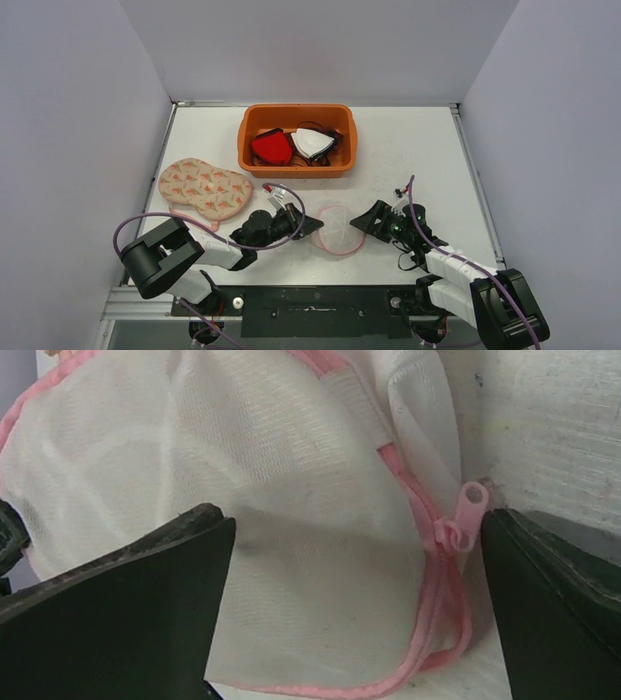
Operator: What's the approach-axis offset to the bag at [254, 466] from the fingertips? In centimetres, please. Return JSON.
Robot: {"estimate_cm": 0.8}
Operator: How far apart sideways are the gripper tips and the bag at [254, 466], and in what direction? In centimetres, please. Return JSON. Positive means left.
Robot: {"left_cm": 2.7}
